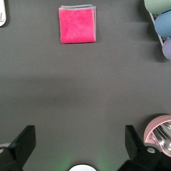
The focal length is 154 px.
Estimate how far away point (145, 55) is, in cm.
54.9
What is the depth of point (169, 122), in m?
0.581
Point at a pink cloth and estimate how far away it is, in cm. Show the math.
Pixel: (77, 24)
Edge pixels: (77, 5), (78, 43)
Size in pixels = √((78 − 77)² + (43 − 5)²) = 38 px
Actual size ≈ 12.1 cm
Distance = focal length × actual size ÷ size in pixels = 154 × 12.1 ÷ 38 = 49.0 cm
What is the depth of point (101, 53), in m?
0.552
